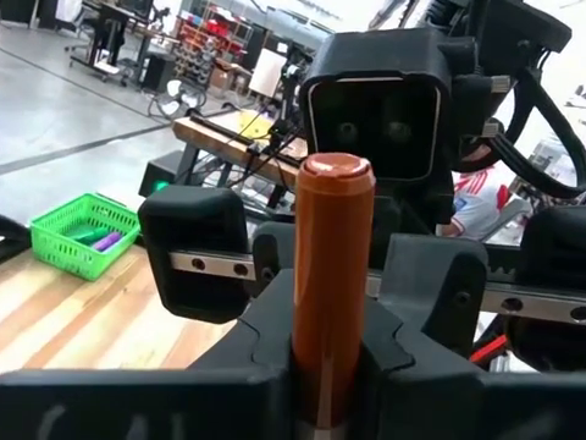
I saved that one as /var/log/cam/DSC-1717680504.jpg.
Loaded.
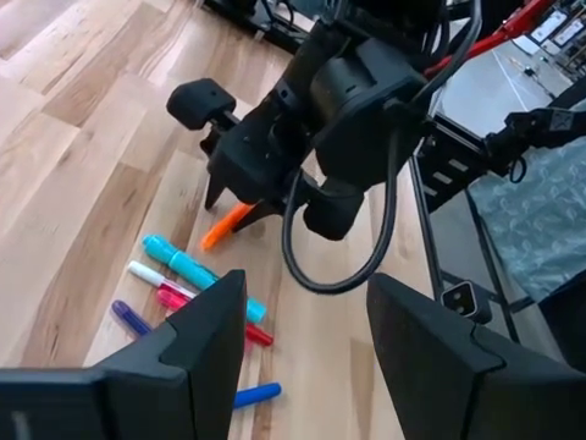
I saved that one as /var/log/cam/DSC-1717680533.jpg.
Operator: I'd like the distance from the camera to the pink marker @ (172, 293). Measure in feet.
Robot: 1 foot
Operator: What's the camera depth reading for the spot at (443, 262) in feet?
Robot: 8 feet
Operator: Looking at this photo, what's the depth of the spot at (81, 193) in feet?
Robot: 1 foot
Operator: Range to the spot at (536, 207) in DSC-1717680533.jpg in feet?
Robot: 8 feet
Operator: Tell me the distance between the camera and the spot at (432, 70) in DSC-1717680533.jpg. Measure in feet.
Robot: 1 foot
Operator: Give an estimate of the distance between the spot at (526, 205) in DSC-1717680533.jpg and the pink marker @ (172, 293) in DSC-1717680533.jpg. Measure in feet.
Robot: 9 feet
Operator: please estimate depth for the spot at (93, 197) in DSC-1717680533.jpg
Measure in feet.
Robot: 1 foot
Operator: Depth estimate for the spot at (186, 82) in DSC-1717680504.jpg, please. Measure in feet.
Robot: 16 feet
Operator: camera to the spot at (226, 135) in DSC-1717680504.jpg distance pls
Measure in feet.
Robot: 7 feet
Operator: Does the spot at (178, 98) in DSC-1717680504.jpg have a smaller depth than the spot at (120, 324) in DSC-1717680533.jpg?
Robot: no
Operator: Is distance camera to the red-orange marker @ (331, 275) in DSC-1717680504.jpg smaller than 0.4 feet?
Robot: yes
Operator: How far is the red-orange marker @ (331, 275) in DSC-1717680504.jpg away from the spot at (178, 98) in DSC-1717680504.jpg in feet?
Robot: 17 feet
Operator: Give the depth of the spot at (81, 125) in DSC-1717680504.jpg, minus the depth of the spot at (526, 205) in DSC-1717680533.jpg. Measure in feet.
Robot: 5 feet
